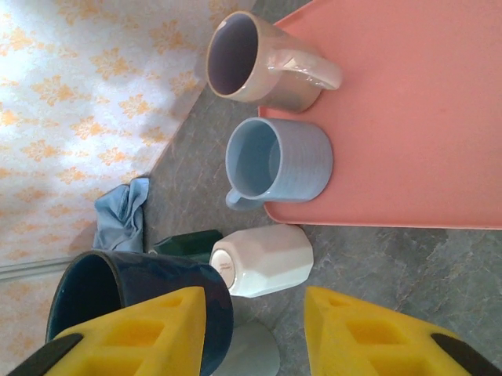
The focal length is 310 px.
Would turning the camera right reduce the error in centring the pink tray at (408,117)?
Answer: yes
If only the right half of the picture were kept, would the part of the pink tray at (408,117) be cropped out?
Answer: no
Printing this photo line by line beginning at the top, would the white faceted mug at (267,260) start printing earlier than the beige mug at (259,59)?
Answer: no
